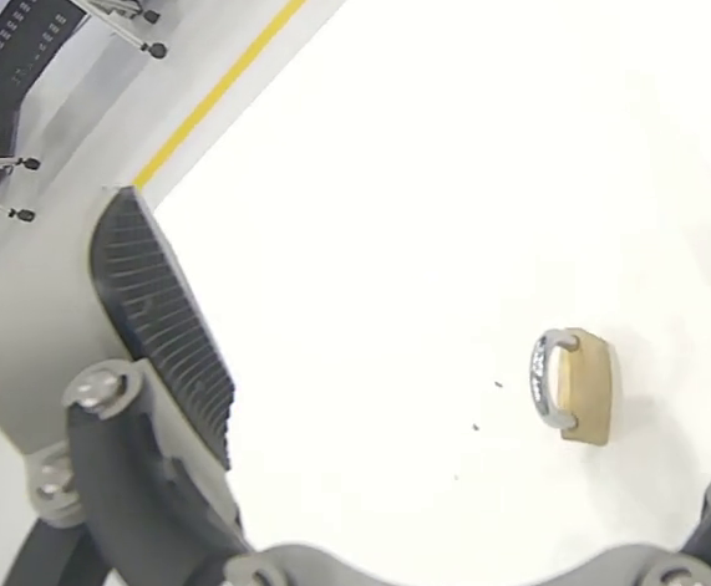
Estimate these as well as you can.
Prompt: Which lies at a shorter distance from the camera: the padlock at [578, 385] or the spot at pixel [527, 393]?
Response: The padlock at [578, 385].

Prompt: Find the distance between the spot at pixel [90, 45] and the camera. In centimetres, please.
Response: 320.2 centimetres.

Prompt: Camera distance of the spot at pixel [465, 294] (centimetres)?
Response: 32.1 centimetres.

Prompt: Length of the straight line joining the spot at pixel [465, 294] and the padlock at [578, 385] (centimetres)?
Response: 9.6 centimetres.

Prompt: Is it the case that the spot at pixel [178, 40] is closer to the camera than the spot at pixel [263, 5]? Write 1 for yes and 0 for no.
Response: 0

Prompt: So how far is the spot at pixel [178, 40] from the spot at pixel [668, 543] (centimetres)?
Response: 267.5 centimetres.

